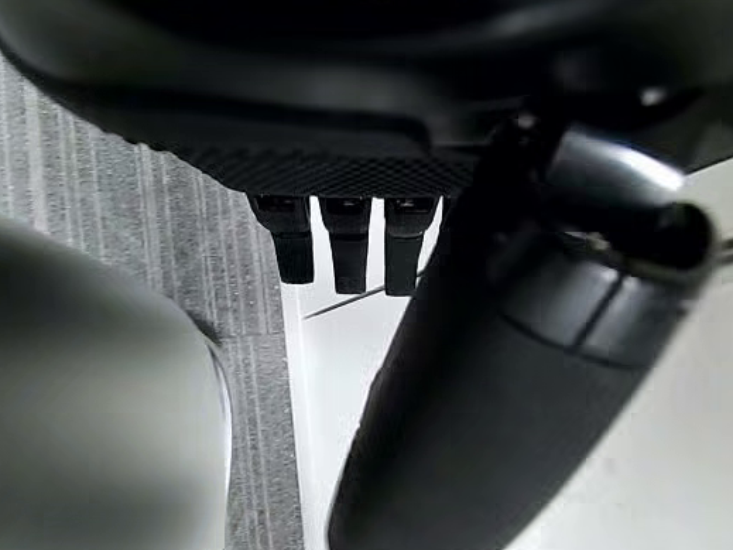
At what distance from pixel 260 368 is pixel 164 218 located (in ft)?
0.75

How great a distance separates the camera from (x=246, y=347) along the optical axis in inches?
22.32

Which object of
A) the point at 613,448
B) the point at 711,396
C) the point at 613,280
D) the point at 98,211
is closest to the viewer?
the point at 613,280

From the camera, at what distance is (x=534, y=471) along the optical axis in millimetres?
50

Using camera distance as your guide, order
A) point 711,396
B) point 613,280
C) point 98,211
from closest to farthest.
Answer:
point 613,280 < point 711,396 < point 98,211

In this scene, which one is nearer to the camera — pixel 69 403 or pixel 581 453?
pixel 581 453

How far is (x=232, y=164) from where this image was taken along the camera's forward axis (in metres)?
0.07

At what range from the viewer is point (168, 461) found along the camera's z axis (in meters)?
0.14

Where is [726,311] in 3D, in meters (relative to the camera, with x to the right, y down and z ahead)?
(0.085, 0.009, 0.096)

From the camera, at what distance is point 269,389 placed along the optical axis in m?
0.57

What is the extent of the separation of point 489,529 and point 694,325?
3.25 inches

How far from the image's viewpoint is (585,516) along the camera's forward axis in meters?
0.13

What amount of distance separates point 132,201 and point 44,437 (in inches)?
19.83

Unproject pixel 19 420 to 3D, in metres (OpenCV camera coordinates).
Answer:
(-0.088, 0.037, 0.107)

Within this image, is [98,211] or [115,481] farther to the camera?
[98,211]

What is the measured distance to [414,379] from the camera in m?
0.05

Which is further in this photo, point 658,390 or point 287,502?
point 287,502

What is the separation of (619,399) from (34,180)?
0.64 meters

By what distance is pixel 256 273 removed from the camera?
1.927 ft

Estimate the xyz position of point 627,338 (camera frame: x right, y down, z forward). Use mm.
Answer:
(25, 6, 39)

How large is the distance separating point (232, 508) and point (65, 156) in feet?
1.57

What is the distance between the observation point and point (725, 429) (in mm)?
96

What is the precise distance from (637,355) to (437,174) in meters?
0.04
